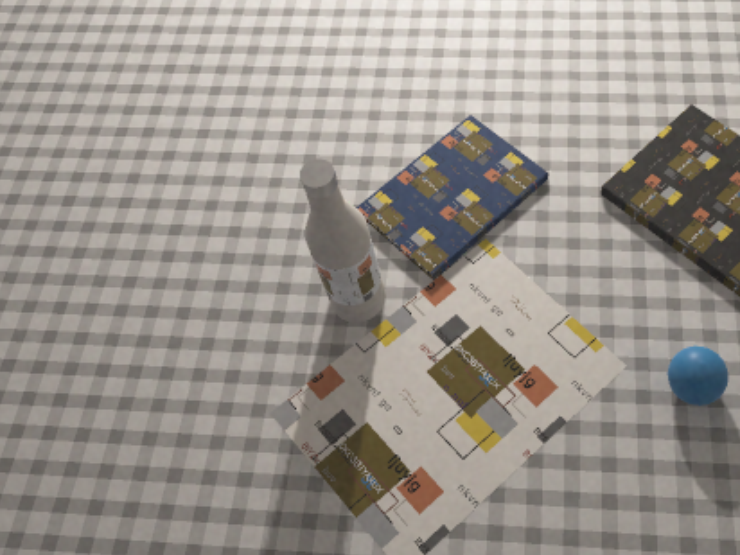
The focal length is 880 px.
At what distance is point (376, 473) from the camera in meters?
0.862

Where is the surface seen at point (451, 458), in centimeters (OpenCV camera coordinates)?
(8.1, 17.5, 85.8)

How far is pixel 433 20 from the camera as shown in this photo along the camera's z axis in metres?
1.144

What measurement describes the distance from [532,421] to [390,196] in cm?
30.4

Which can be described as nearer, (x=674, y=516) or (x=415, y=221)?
(x=674, y=516)

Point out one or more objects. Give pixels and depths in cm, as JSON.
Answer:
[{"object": "book", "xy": [451, 196], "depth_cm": 98.9}, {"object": "ball", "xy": [697, 376], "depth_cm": 80.3}]

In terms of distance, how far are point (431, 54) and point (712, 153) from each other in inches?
14.75

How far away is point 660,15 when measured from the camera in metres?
1.095

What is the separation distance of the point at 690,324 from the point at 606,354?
95 mm

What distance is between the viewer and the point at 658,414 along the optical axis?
33.34 inches

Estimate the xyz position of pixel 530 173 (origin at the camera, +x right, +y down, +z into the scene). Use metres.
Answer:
(0.185, -0.120, 0.989)

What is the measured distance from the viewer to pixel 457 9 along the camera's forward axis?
1.148m

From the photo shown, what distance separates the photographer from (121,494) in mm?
892

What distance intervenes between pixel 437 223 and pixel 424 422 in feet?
0.742

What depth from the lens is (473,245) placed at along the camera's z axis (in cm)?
96.9

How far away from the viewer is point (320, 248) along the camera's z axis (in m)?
0.822
